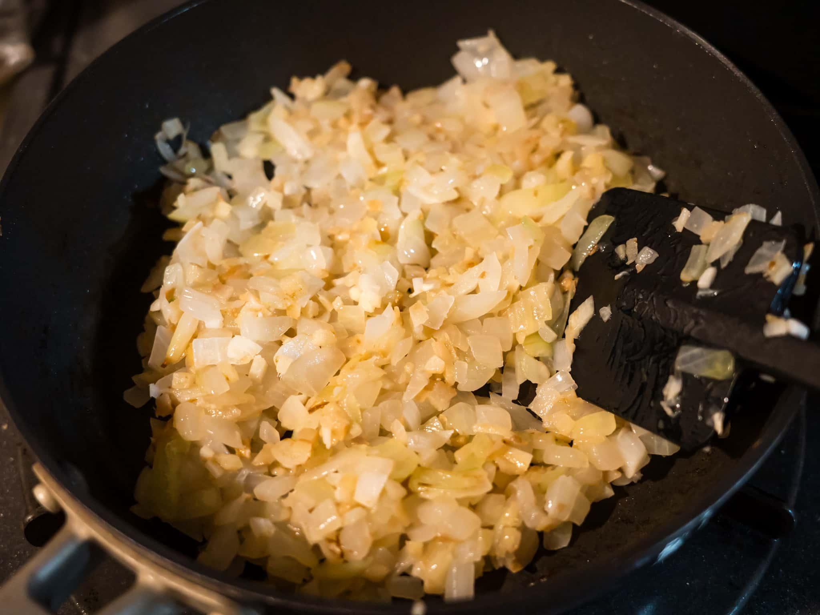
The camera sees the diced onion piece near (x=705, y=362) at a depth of 10.5 in.
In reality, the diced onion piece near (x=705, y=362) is 0.4 in wide.
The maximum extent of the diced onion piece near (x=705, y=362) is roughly 0.7 in.
